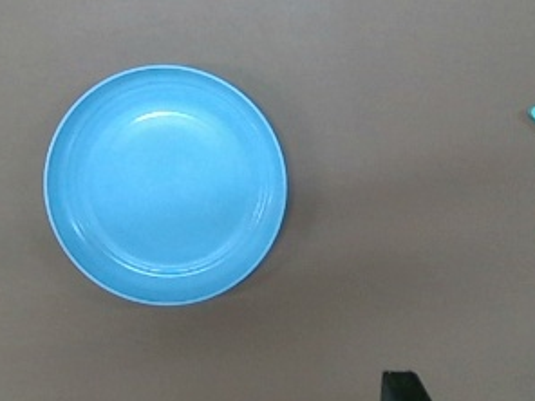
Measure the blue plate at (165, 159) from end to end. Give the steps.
True span ~ 19.6 cm
Edge pixels: (46, 185), (286, 185)
Span in pixels = 286 - 46 = 240 px
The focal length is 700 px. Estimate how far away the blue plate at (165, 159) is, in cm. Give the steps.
Depth = focal length * true span / span in pixels = 700 * 19.6 / 240 = 57.2 cm
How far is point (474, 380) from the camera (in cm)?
59.2
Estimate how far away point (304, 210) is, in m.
0.588
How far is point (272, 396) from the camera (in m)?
0.600
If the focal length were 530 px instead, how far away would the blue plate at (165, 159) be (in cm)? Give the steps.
Depth = focal length * true span / span in pixels = 530 * 19.6 / 240 = 43.3 cm
